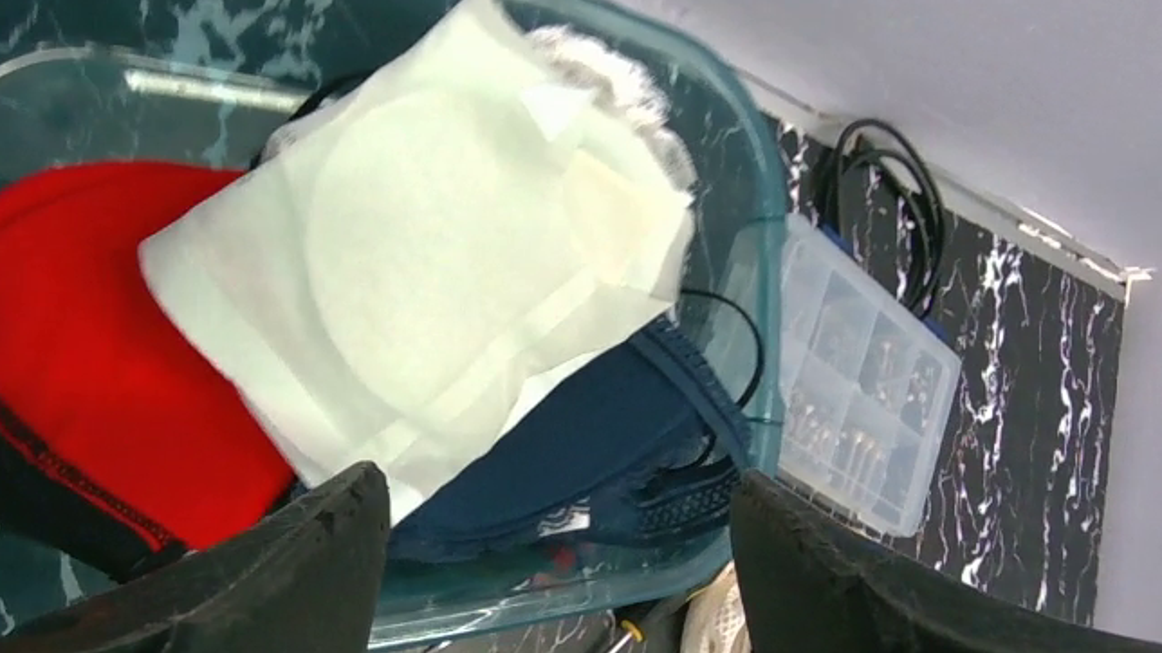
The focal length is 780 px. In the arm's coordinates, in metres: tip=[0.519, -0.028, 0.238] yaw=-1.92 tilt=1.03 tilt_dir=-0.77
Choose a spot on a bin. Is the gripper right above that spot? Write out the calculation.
Bin: pixel (17, 62)
Spot straight below the gripper: (328, 443)
Offset right in the picture ~ -0.091 m
Offset up in the picture ~ 0.135 m
Picture right, in the arm's axes = (cos(yaw), sin(yaw)) = (cos(-1.92), sin(-1.92)) = (-0.342, -0.940)
Picture up, in the arm's axes = (-sin(yaw), cos(yaw)) = (0.940, -0.342)
Move = offset right * picture right + offset up * picture up = -0.091 * (-0.342, -0.940) + 0.135 * (0.940, -0.342) = (0.158, 0.039) m
Target = tip + move = (0.519, -0.028) + (0.158, 0.039) = (0.677, 0.011) m
Length of the move = sqrt(0.158**2 + 0.039**2) = 0.163 m
Lined up (within 0.02 m)? 0.163 >= 0.02, so no
